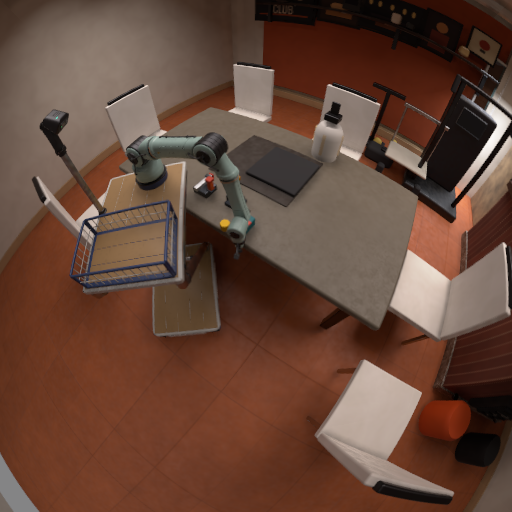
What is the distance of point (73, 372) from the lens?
4.434ft

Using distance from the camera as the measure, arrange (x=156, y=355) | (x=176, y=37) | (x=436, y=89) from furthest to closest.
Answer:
(x=176, y=37) → (x=436, y=89) → (x=156, y=355)

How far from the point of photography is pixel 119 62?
187.3cm

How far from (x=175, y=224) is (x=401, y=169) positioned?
126.71 inches

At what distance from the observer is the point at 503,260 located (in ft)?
2.409

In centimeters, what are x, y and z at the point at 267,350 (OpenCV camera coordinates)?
(8.5, 69.6, 155.6)

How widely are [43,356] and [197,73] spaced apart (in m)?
4.807

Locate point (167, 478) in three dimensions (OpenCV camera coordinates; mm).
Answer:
(-674, 1695, 1010)

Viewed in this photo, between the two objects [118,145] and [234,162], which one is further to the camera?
[118,145]

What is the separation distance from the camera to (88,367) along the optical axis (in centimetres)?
139.7

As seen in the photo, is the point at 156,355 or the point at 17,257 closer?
the point at 156,355

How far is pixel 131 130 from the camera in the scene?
6.091 feet

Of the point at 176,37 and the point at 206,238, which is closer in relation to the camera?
the point at 206,238

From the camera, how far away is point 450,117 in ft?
5.137

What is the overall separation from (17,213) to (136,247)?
9.775 ft

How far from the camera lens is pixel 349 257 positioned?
1.091 meters

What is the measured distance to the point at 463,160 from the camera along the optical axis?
1.800 meters

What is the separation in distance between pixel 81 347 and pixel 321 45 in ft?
16.386

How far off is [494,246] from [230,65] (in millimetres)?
5334

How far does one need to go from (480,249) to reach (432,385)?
153.3 centimetres

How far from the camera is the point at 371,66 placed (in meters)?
2.208

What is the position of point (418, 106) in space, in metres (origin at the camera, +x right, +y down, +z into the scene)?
(2.458, -2.261, 2.229)

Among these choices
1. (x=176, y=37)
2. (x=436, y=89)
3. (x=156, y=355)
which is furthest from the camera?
(x=176, y=37)
